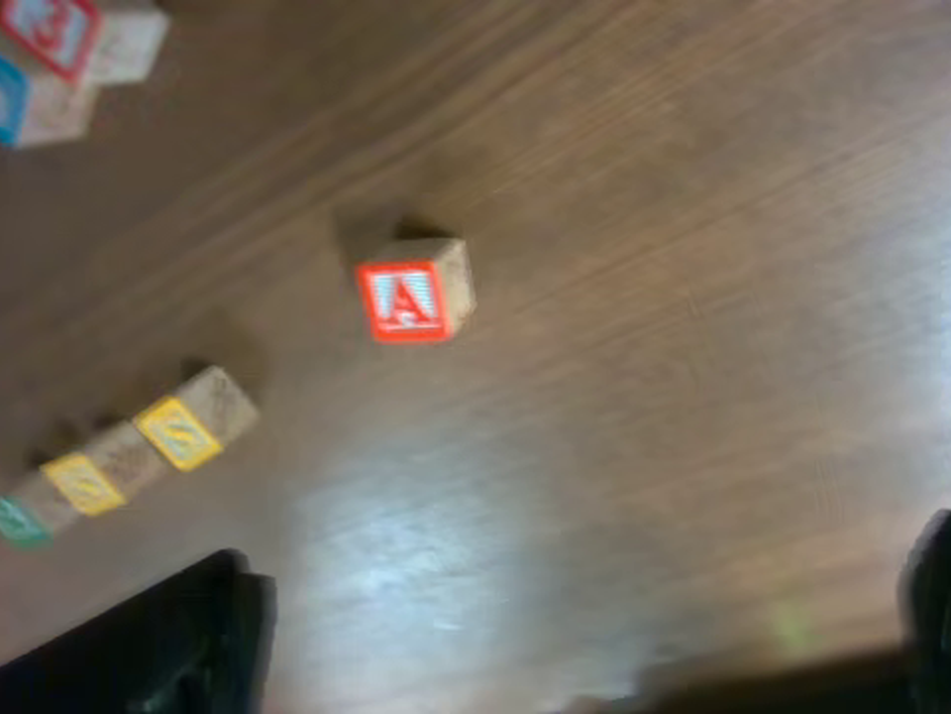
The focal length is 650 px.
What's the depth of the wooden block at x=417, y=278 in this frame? 22.9 cm.
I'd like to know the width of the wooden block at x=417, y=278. 4.0 cm.
